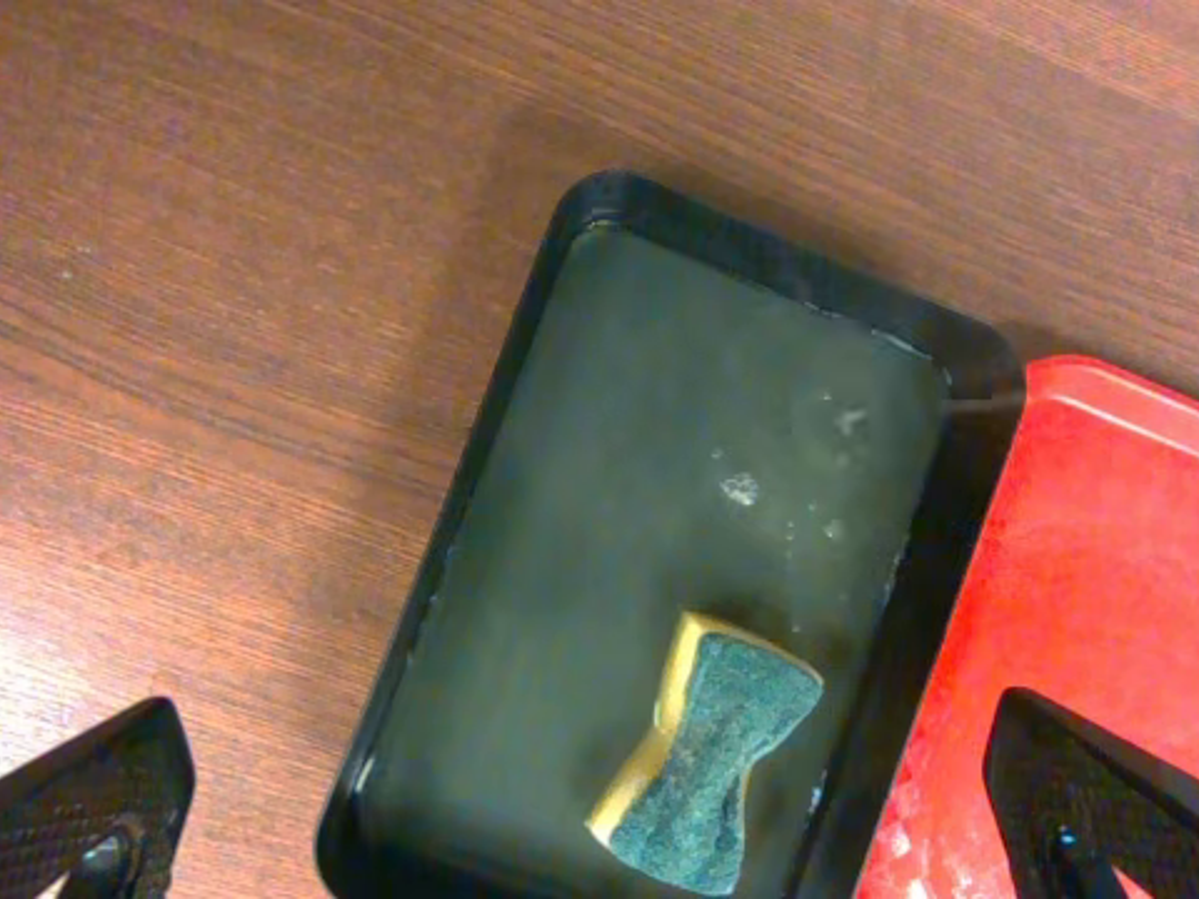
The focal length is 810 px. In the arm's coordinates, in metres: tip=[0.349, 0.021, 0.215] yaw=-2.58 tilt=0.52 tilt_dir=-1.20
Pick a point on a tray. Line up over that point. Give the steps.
Tray: at (1172, 600)
Going straight down, the gripper lands at: (526, 569)
Error right in the image ≈ 0.281 m
Error up in the image ≈ -0.014 m
Image right, in the arm's axes = (cos(yaw), sin(yaw)) = (cos(-2.58), sin(-2.58)) = (-0.846, -0.533)
Image up, in the arm's axes = (-sin(yaw), cos(yaw)) = (0.533, -0.846)
Move = error right × image right + error up × image up = 0.281 × (-0.846, -0.533) + (-0.014) × (0.533, -0.846) = (-0.245, -0.138) m
New position = tip + move = (0.349, 0.021) + (-0.245, -0.138) = (0.104, -0.117) m
Distance to move = √((-0.245)² + (-0.138)²) = 0.281 m
Lined up before the move (within 0.02 m)? 0.281 ≥ 0.02, so no
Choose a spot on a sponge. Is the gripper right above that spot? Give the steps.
Sponge: at (738, 690)
Going straight down, the gripper lands at: (526, 569)
Error right in the image ≈ 0.078 m
Error up in the image ≈ -0.042 m
Image right, in the arm's axes = (cos(yaw), sin(yaw)) = (cos(-2.58), sin(-2.58)) = (-0.846, -0.533)
Image up, in the arm's axes = (-sin(yaw), cos(yaw)) = (0.533, -0.846)
Move = error right × image right + error up × image up = 0.078 × (-0.846, -0.533) + (-0.042) × (0.533, -0.846) = (-0.088, -0.006) m
New position = tip + move = (0.349, 0.021) + (-0.088, -0.006) = (0.261, 0.015) m
Distance to move = √((-0.088)² + (-0.006)²) = 0.088 m
Lined up (within 0.02 m)? 0.088 ≥ 0.02, so no
